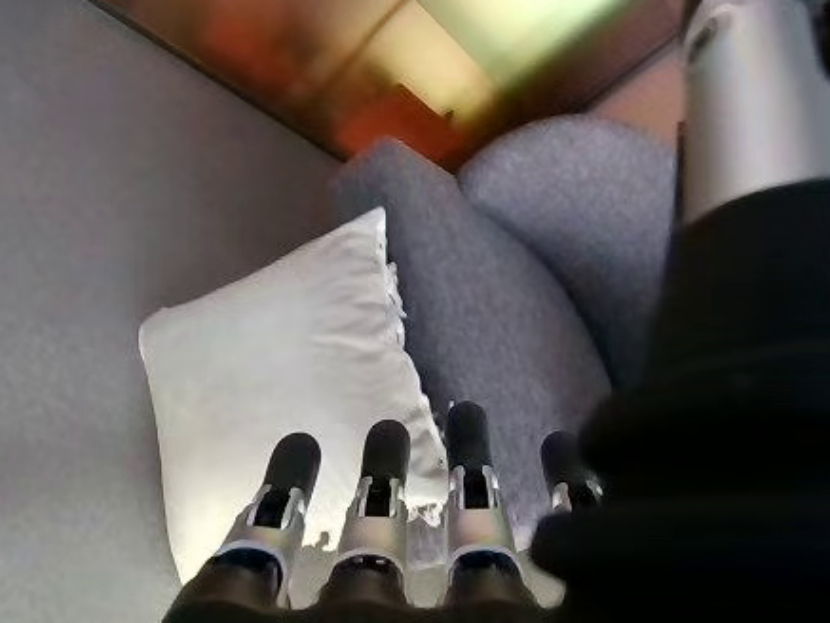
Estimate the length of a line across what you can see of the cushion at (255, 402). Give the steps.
True size ≈ 33.7 cm
Opposite edges: (158, 427), (411, 364)
Size in the image = √((411 − 158)² + (427 − 364)²) = 261 px
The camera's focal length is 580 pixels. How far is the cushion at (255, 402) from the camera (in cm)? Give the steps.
Distance from the camera = focal length × true size / size in the image = 580 × 33.7 / 261 = 74.9 cm
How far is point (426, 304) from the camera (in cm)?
79.4
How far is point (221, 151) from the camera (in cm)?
122.8
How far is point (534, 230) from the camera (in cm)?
116.7
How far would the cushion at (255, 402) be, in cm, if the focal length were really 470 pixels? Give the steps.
Distance from the camera = focal length × true size / size in the image = 470 × 33.7 / 261 = 60.7 cm
